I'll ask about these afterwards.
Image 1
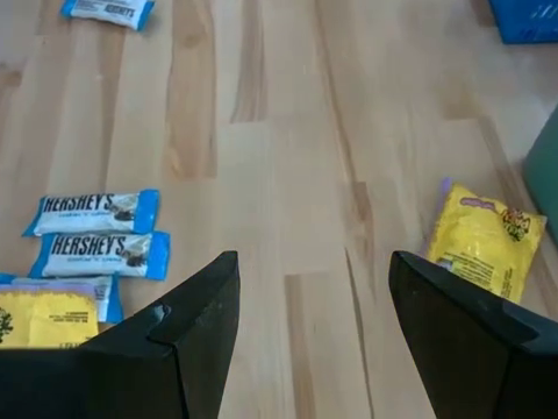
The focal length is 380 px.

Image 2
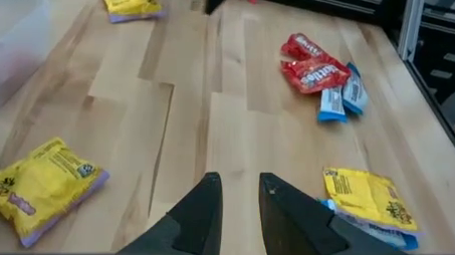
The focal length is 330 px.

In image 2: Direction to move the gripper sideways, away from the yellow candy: right.
